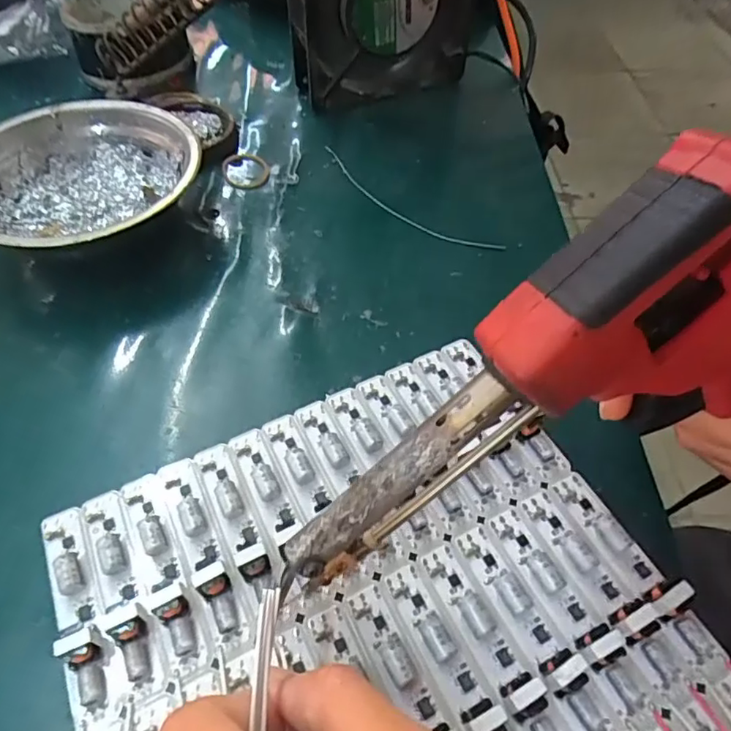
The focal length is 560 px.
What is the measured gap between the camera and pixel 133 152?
13.06 inches

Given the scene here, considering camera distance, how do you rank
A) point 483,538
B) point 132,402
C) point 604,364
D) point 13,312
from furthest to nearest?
point 13,312, point 132,402, point 483,538, point 604,364

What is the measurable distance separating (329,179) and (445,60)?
13.0 centimetres

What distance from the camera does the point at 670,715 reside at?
18.4cm

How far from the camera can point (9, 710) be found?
0.585 feet

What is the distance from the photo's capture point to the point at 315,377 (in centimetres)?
25.4

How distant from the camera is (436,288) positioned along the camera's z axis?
0.287 metres

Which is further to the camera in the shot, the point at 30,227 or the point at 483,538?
the point at 30,227

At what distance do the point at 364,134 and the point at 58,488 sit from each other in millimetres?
282

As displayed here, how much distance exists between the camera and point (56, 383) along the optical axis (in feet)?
0.811

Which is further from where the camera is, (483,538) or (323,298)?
(323,298)

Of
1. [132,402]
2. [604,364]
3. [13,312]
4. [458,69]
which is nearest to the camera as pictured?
[604,364]

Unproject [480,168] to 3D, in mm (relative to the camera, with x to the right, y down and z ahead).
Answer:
(71, -123, 346)

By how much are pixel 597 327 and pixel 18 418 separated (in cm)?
23.0

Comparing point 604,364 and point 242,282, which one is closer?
point 604,364

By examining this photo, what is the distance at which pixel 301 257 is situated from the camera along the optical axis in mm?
299

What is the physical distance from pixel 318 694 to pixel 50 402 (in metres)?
0.169

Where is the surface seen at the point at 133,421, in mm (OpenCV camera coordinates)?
(-100, 24, 239)

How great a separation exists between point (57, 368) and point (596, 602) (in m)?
0.241

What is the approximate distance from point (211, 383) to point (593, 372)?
16.2 cm

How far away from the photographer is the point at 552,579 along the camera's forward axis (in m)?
0.199

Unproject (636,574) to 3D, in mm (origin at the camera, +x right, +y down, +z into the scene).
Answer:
(95, 74, 208)

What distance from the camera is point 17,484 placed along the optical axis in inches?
8.68
